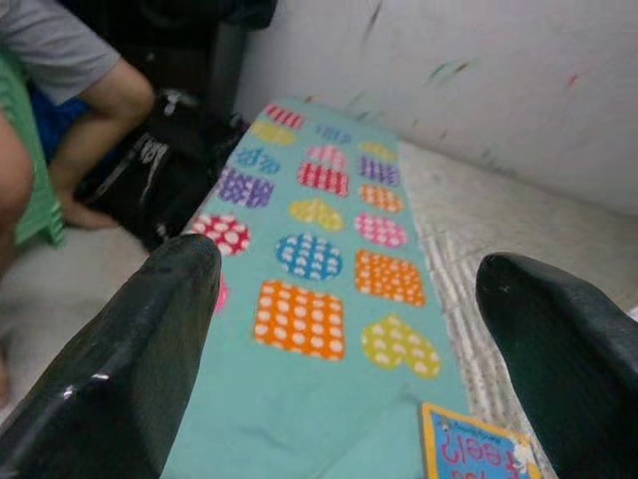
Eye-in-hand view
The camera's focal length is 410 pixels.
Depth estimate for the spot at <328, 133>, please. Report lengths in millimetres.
I'd estimate 1288 mm.
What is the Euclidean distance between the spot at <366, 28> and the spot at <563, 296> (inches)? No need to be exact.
I get 58 in.
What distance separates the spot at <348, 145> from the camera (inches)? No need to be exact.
49 in or so.
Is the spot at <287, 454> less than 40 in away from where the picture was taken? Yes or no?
yes
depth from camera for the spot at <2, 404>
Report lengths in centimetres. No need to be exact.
77 cm or so.
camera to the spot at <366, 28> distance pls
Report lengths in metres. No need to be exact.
Roughly 1.36 m from the viewpoint.
